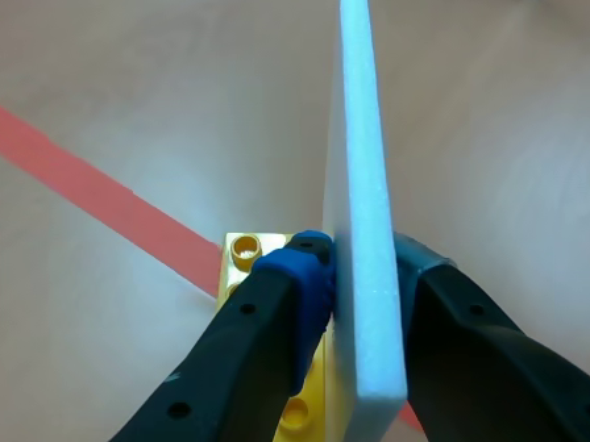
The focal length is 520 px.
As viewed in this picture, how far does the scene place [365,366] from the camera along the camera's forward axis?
7.2 centimetres

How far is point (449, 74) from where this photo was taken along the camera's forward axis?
29.4 cm

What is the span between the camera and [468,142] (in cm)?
26.7

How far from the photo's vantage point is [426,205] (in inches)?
9.56

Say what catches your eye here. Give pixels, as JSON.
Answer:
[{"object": "yellow studded brick", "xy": [252, 253]}]

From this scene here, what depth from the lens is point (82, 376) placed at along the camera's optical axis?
0.189m

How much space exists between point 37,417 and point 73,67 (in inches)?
6.88

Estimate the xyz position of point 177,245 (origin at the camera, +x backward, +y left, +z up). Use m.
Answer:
(-0.220, 0.050, -0.010)

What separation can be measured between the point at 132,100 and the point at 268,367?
207 mm

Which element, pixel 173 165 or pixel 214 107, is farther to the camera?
pixel 214 107

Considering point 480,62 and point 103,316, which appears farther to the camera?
point 480,62

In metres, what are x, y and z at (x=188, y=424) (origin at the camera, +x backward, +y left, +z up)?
(-0.065, 0.013, -0.026)

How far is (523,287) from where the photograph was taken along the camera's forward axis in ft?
0.735

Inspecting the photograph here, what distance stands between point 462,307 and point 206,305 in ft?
0.444

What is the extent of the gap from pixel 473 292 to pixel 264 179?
158 mm

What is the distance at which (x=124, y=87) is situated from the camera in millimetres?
265

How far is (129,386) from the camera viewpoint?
0.188 metres

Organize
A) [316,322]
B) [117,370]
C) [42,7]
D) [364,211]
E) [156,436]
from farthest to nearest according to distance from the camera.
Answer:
[42,7], [117,370], [316,322], [364,211], [156,436]
